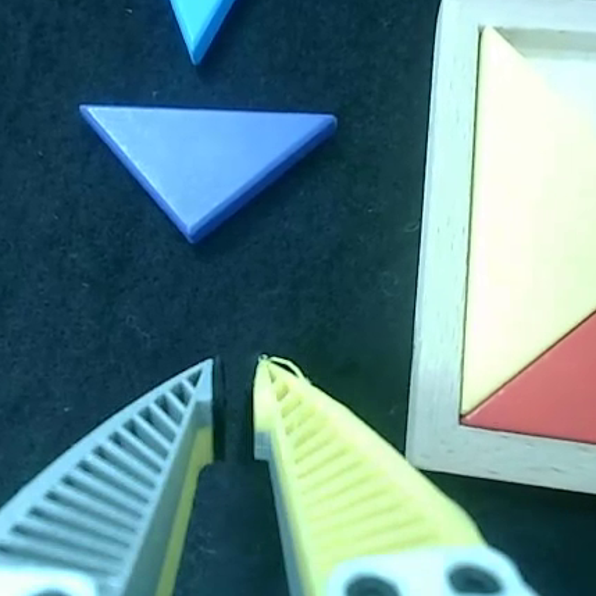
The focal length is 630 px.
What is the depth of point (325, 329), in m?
0.150
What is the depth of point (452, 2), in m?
0.165
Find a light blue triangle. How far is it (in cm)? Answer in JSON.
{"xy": [202, 161], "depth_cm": 15.4}
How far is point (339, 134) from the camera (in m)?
0.162
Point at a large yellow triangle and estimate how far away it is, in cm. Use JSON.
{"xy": [568, 224], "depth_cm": 14.7}
